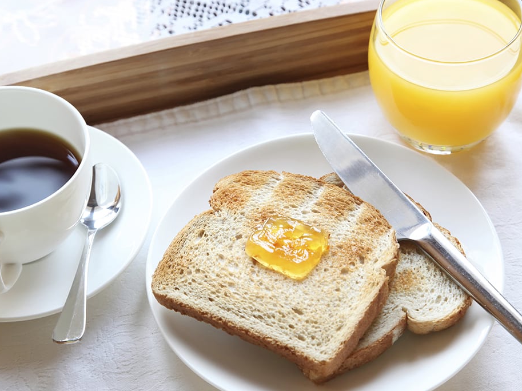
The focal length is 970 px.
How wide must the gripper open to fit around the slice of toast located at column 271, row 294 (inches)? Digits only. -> 4.8
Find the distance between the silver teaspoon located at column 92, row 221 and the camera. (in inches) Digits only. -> 21.9
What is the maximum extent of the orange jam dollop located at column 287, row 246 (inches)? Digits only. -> 1.7
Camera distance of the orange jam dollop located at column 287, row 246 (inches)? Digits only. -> 20.7
